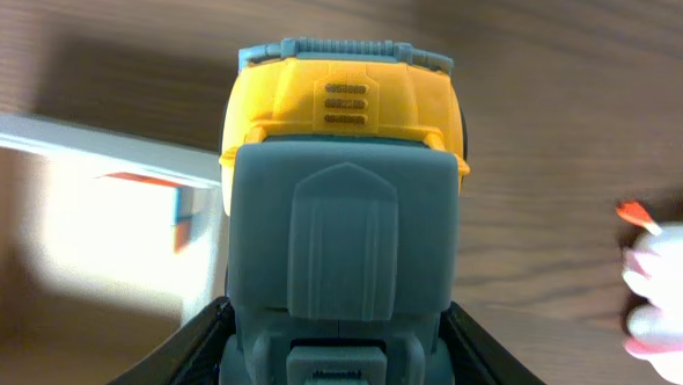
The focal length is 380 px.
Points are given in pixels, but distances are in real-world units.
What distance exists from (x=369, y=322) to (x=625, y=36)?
0.296m

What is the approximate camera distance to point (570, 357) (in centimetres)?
29.9

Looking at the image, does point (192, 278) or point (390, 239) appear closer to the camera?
point (390, 239)

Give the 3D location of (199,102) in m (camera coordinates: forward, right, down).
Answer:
(0.272, -0.104, -0.066)

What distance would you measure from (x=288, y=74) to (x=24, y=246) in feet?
1.043

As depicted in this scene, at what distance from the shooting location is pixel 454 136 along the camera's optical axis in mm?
84

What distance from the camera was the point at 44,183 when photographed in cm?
28.3

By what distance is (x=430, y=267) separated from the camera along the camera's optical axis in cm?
7.0

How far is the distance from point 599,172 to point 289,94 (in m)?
0.278

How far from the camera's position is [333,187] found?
0.219ft

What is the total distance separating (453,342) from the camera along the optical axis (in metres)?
0.075

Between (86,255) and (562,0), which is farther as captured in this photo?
(86,255)

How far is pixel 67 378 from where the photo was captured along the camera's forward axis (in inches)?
10.91

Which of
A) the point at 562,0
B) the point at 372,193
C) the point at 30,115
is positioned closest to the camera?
the point at 372,193

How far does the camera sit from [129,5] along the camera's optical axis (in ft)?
0.857

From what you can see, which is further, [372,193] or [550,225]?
[550,225]

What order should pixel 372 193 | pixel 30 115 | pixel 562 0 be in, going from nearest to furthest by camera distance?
pixel 372 193 < pixel 562 0 < pixel 30 115

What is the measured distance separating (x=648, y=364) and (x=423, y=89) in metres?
0.349

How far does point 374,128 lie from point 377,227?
2.4 centimetres

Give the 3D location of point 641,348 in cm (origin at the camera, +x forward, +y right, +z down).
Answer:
(26.9, 21.3, 11.1)

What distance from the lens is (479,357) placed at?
67 mm

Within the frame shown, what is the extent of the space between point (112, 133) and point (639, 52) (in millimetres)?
379

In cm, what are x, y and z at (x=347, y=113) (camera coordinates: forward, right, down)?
(7.9, 0.1, -1.7)
